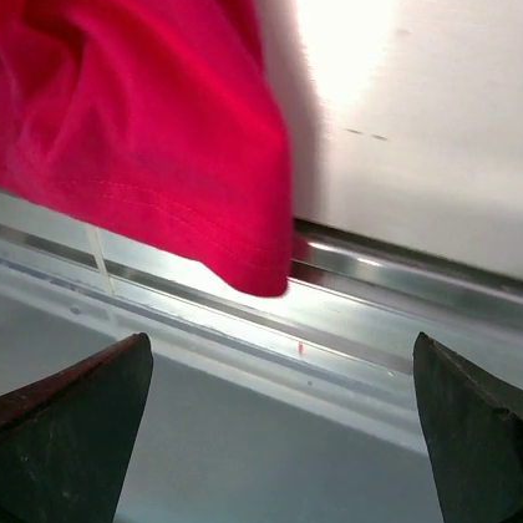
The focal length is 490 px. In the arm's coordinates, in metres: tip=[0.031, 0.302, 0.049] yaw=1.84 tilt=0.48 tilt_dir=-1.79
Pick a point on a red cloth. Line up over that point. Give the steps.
Red cloth: pixel (120, 110)
Going straight down, the gripper lands at: (328, 281)
Error right in the picture ≈ -0.062 m
Error up in the picture ≈ 0.059 m
Picture right, in the arm's axes = (cos(yaw), sin(yaw)) = (cos(1.84), sin(1.84)) = (-0.266, 0.964)
Picture up, in the arm's axes = (-sin(yaw), cos(yaw)) = (-0.964, -0.266)
Move = error right * picture right + error up * picture up = -0.062 * (-0.266, 0.964) + 0.059 * (-0.964, -0.266) = (-0.040, -0.075) m
Goal = tip + move = (0.031, 0.302) + (-0.040, -0.075) = (-0.009, 0.227) m
Length of the move = sqrt((-0.040)^2 + (-0.075)^2) = 0.085 m
Lined up to begin with (within 0.02 m)? 0.085 >= 0.02, so no
